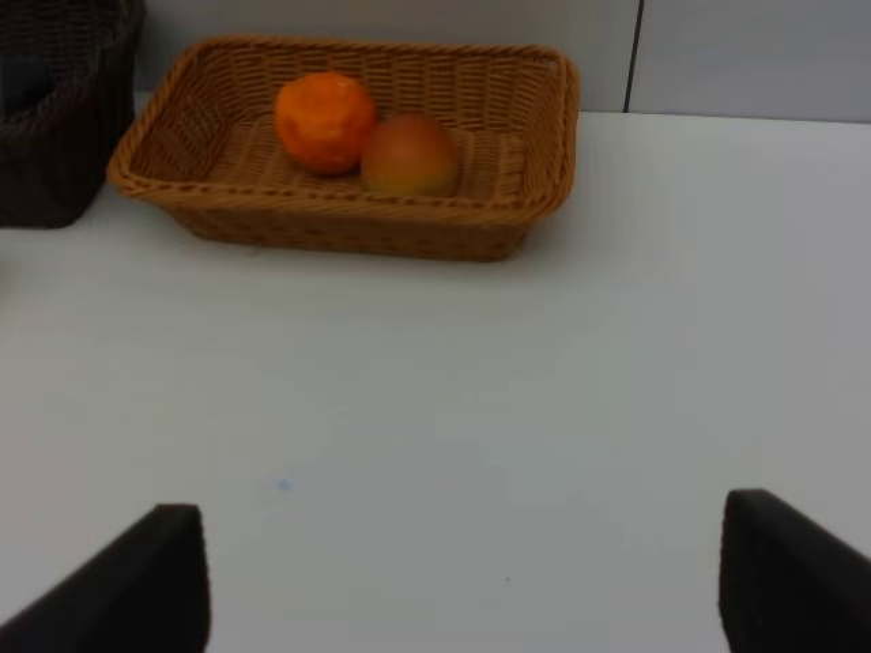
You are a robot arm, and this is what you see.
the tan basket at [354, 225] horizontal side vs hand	Left
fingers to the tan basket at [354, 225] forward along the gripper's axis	16.6in
